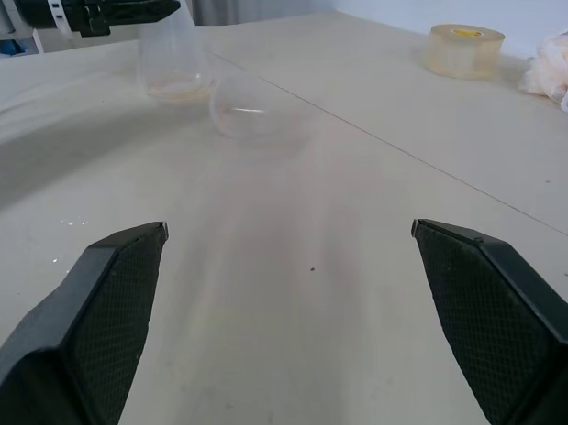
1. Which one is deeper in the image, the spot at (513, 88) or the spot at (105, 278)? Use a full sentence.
Ranking the spot at (105, 278) and the spot at (513, 88) by depth, the farther comes out as the spot at (513, 88).
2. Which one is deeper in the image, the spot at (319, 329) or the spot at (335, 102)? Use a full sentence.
Ranking the spot at (335, 102) and the spot at (319, 329) by depth, the farther comes out as the spot at (335, 102).
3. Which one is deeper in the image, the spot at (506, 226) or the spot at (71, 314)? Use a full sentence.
Ranking the spot at (71, 314) and the spot at (506, 226) by depth, the farther comes out as the spot at (506, 226).
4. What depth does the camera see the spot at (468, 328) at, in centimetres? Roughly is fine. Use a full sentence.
The camera is separated from the spot at (468, 328) by 8 cm.
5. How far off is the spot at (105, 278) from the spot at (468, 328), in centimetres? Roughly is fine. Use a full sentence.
In the real scene, the spot at (468, 328) and the spot at (105, 278) are separated by 7 cm, point to point.
